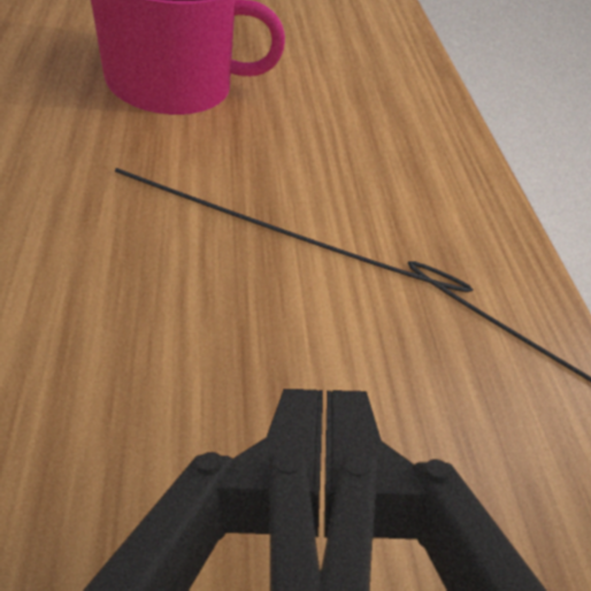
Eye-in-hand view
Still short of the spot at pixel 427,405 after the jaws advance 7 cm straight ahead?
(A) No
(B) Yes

B

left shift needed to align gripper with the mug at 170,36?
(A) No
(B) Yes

B

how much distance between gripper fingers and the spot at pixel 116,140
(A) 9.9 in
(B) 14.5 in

A

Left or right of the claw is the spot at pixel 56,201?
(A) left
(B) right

A

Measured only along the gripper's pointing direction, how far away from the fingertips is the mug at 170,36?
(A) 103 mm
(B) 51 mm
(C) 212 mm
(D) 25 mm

C

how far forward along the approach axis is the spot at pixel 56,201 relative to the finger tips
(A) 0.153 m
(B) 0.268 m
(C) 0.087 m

A

